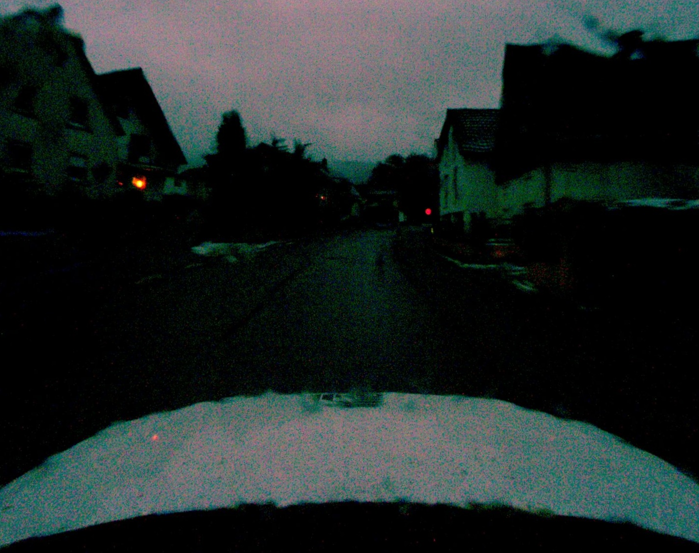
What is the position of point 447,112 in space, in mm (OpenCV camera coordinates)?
(6458, -10583, 30373)

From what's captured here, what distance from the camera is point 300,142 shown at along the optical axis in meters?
44.9

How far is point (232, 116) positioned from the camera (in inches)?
1387

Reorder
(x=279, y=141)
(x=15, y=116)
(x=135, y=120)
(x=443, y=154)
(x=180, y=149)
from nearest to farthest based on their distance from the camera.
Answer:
(x=15, y=116)
(x=443, y=154)
(x=135, y=120)
(x=180, y=149)
(x=279, y=141)

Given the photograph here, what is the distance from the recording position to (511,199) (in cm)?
2268

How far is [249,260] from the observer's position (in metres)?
16.3

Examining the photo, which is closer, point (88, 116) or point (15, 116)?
point (15, 116)

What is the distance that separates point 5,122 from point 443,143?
26.1 metres

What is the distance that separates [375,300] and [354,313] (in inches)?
41.6

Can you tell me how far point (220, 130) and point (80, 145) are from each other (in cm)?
1660

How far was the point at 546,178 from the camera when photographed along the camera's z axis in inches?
695

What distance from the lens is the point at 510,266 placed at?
43.6 feet

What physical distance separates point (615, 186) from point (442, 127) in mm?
16538

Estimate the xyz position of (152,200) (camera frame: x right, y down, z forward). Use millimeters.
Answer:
(-16469, -6284, 39129)

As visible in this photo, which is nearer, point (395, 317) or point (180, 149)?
point (395, 317)

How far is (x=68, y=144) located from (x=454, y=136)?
74.5 ft

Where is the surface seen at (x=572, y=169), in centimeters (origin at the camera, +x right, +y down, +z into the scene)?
(828, -394, 1755)

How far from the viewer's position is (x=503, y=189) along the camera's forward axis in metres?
24.1

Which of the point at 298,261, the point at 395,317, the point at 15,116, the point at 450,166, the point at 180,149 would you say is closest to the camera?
the point at 395,317

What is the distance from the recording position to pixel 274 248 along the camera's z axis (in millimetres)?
23682

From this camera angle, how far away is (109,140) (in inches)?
915

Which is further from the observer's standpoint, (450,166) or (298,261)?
(450,166)

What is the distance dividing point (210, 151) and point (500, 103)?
21.4m
